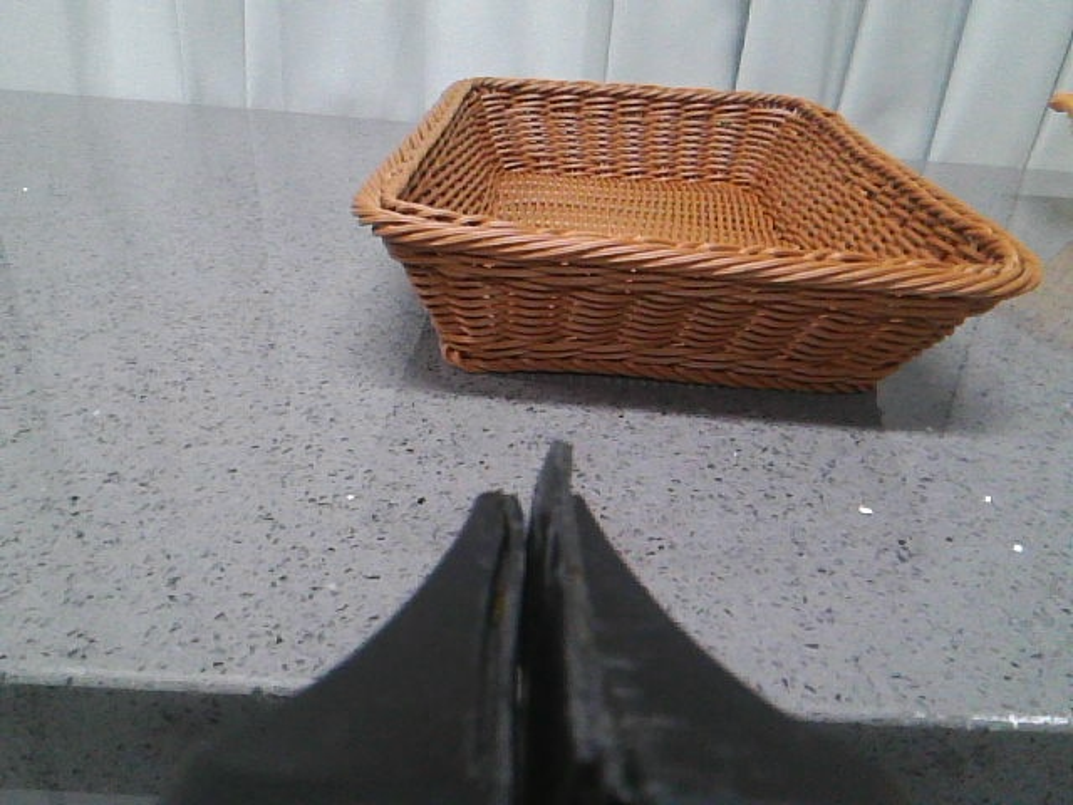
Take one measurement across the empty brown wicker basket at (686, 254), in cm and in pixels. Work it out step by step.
Real span ≈ 23.5 cm
Opposite edges: (357, 216), (1035, 255)
Span in pixels = √((1035 − 357)² + (255 − 216)²) = 679 px
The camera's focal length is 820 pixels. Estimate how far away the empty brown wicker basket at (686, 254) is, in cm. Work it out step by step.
Depth = focal length × real span ÷ span in pixels = 820 × 23.5 ÷ 679 = 28.4 cm
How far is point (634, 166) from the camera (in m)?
0.566
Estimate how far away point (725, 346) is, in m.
0.301
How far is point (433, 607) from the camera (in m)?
0.084
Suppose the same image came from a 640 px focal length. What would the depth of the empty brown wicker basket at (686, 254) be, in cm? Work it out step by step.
Depth = focal length × real span ÷ span in pixels = 640 × 23.5 ÷ 679 = 22.2 cm
